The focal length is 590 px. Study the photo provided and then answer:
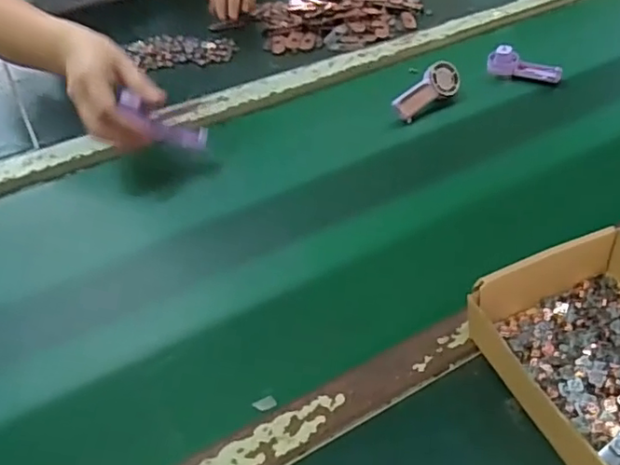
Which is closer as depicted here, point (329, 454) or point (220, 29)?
point (329, 454)

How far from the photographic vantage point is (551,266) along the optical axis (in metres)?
0.415

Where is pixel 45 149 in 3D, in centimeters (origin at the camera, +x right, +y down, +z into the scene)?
(-27.6, -8.6, 72.5)

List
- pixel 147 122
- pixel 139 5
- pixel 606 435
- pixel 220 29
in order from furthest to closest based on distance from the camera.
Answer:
pixel 139 5 > pixel 220 29 > pixel 147 122 > pixel 606 435

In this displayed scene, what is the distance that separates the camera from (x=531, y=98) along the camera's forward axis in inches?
27.04

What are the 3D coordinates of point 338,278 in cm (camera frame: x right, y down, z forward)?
(2.9, 4.2, 53.7)

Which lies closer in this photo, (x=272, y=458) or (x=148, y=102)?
(x=272, y=458)

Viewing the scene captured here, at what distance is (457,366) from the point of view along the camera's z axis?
1.356ft

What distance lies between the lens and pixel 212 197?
25.78 inches

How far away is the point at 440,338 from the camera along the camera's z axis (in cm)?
43.3

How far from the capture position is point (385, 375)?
419 millimetres

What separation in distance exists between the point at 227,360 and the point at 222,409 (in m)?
0.040

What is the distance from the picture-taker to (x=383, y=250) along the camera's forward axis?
21.38 inches

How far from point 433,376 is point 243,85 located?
0.504 metres

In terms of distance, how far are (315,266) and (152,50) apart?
504 mm

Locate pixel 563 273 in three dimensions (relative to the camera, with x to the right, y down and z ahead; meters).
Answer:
(0.196, 0.031, 0.426)

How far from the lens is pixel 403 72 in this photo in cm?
78.3

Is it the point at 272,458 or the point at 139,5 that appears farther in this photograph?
the point at 139,5

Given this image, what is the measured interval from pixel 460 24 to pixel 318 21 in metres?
0.204

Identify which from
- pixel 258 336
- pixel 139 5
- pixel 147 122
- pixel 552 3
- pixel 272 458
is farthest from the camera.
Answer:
pixel 139 5

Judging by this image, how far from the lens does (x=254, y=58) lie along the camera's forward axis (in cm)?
85.6

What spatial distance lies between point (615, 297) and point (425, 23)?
1.858 feet

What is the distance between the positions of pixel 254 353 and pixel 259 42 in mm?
525
